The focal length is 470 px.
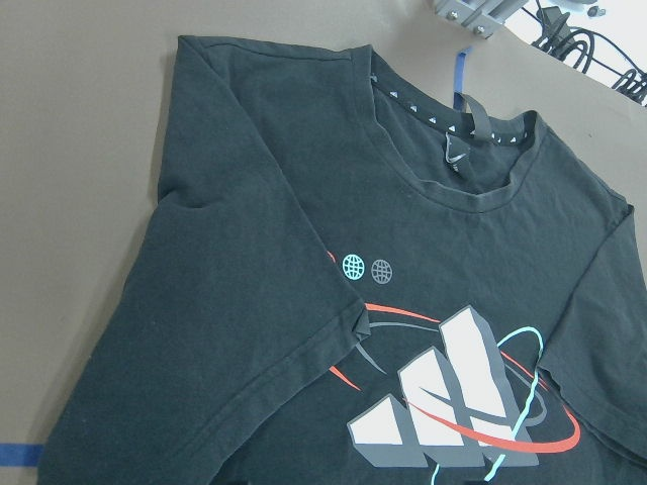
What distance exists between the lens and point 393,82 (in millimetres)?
383

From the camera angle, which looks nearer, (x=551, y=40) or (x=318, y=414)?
(x=318, y=414)

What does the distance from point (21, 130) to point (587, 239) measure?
1.531ft

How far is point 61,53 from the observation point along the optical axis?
0.271 meters

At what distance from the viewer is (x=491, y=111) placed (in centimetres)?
43.5

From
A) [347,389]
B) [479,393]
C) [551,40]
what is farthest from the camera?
[551,40]

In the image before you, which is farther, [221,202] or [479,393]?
[479,393]

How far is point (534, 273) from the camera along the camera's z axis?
1.337 feet

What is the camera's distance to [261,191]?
0.307 meters

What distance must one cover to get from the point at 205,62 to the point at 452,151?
207 millimetres

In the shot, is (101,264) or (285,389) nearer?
(101,264)

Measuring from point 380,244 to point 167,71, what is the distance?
0.602ft

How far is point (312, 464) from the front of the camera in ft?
0.920

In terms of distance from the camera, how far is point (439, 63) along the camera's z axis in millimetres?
417

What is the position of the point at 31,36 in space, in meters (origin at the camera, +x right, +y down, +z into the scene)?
(-0.166, -0.119, 0.266)

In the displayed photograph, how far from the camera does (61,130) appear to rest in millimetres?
262

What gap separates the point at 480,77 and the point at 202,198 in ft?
0.972

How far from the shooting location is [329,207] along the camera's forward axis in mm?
329

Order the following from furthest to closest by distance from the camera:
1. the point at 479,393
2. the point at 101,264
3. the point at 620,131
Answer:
the point at 620,131 → the point at 479,393 → the point at 101,264

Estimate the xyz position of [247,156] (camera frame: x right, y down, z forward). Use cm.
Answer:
(-5.0, -5.9, 30.8)

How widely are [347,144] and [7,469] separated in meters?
0.275

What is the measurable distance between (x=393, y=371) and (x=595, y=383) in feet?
0.664

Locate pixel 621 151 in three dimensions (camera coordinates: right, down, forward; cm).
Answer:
(33.0, -10.5, 52.1)
